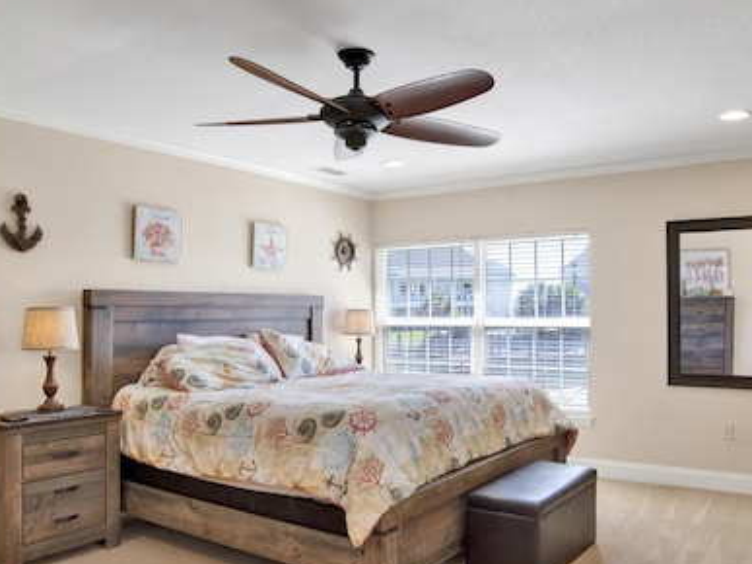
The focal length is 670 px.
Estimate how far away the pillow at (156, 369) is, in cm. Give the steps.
Endpoints: (171, 343), (158, 387)
Physical size ≈ 27.9 cm
Size in the image = √((171 − 158)² + (387 − 343)²) = 46 px
Distance = focal length × physical size ÷ size in the image = 670 × 27.9 ÷ 46 = 406.4 cm
